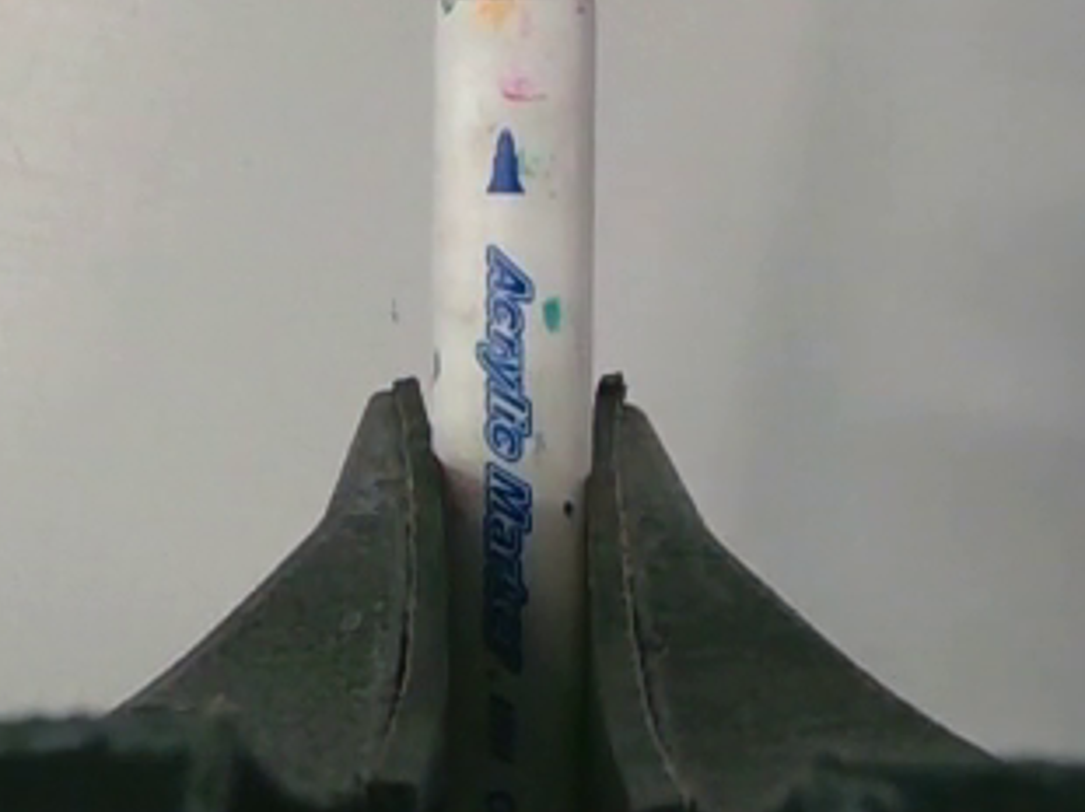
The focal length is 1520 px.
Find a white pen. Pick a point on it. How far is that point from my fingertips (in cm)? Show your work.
Where the fingertips would meet: at (528, 427), depth ~ 14.9 cm
White pen: at (505, 148), depth ~ 11.4 cm
Ahead = object depth - fingertip depth = 11.4 - 14.9 = -3.5 cm
Right of the fingertips ~ -0.1 cm
Down from the fingertips ~ -2.5 cm
Distance = sqrt(ahead**2 + right**2 + down**2) = sqrt((-3.5)**2 + (-0.1)**2 + (-2.5)**2) = 4.3 cm
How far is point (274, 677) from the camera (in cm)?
8.2
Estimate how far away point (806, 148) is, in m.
0.22
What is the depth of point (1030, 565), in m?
0.23
